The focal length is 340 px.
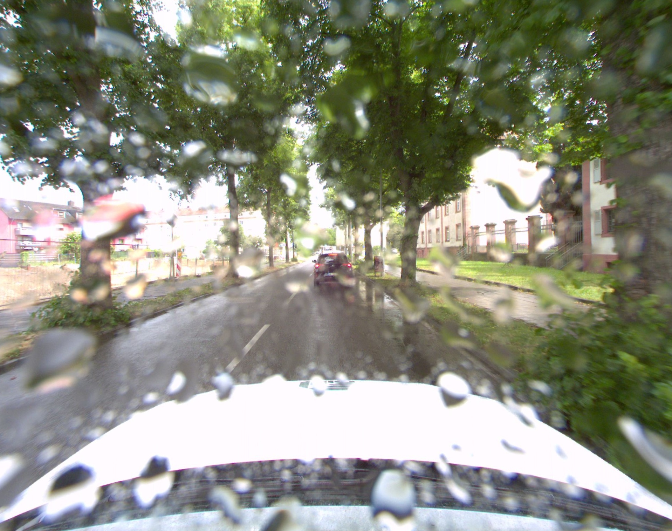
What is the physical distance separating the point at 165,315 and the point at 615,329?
34.1 ft

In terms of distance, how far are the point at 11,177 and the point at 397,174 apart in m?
11.0

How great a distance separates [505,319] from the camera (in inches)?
274

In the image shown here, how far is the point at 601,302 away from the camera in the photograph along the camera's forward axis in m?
3.28

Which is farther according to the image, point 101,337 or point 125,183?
point 125,183

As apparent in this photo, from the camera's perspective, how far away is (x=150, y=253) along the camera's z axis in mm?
16275

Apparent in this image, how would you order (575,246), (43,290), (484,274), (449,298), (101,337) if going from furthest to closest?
(43,290) > (575,246) > (484,274) > (449,298) > (101,337)

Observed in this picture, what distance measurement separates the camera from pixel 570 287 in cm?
326

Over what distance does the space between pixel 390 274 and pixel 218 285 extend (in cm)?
1120

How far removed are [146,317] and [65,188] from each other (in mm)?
3610

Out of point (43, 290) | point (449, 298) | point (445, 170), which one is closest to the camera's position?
point (449, 298)

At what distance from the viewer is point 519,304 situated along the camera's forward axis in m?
9.04

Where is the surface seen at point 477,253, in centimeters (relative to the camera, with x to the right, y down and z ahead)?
(1445, -125, 3562)

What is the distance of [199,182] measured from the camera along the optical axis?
18.6 m

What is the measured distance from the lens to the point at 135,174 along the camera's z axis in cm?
797

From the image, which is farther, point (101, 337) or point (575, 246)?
point (575, 246)

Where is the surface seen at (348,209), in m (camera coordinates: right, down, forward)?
(1.32, -6.30, 38.13)

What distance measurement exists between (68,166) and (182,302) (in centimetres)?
571

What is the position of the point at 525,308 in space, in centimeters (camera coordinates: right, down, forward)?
(452, 101, 839)

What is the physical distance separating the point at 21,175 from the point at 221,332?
5.12 m

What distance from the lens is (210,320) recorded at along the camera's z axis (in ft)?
27.4

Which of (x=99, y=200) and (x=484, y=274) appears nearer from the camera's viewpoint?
(x=99, y=200)

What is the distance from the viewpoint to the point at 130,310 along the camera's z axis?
8313 millimetres
